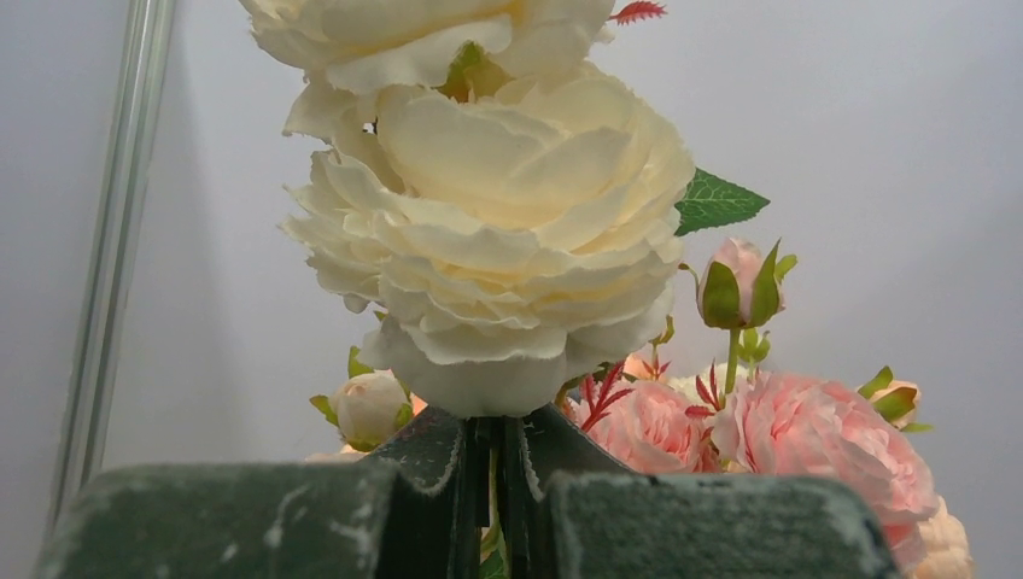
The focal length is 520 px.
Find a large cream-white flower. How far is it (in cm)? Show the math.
Location: (491, 223)
Opposite edges: (428, 91), (591, 370)
Size in the image = √((591 − 428)² + (370 − 91)²) = 323 px
Real size ≈ 5.4 cm
Depth = focal length × real size ÷ size in the image = 520 × 5.4 ÷ 323 = 8.7 cm
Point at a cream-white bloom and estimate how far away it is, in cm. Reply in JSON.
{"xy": [367, 401], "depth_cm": 17.1}
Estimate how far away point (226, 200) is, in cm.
61.7
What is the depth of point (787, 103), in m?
0.461
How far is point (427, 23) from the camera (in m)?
0.078
